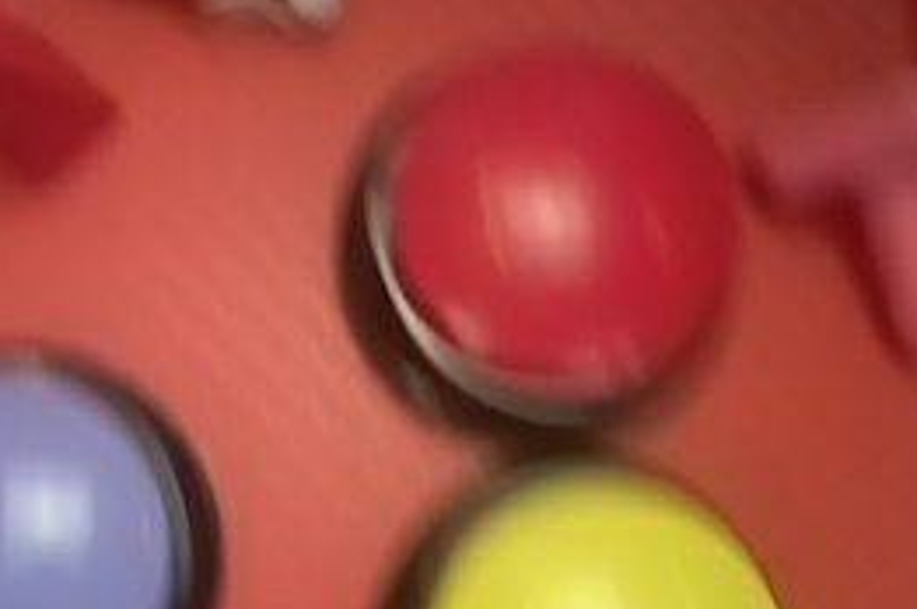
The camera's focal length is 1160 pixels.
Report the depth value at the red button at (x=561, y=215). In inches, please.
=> Approx. 9 inches
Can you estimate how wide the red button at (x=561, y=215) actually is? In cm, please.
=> Approx. 7 centimetres
